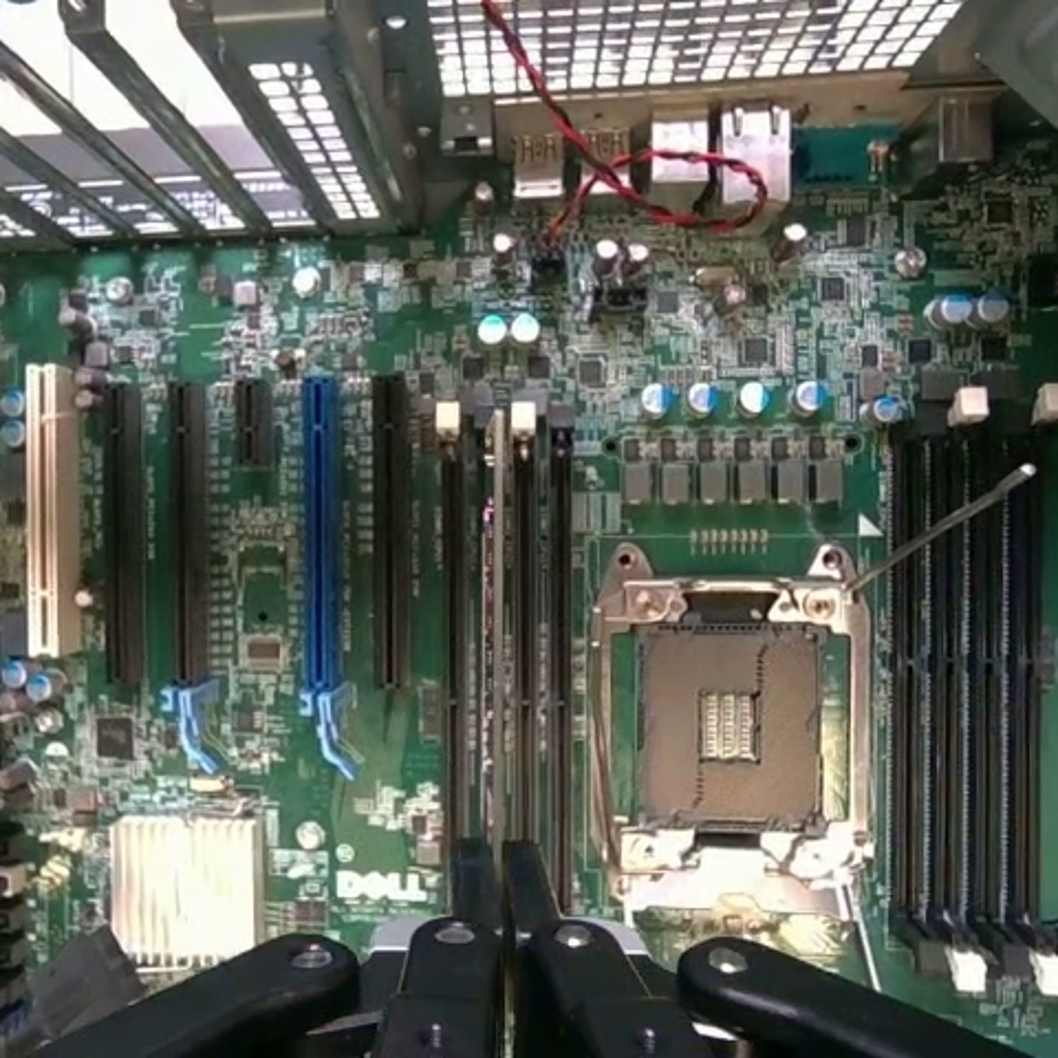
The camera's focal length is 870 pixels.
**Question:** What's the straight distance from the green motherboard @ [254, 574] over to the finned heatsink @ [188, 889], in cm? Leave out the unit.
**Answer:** 9.5

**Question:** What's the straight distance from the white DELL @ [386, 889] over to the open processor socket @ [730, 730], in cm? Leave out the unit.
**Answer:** 11.1

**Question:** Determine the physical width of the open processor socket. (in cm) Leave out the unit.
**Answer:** 7.7

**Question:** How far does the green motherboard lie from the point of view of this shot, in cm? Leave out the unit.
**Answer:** 26.2

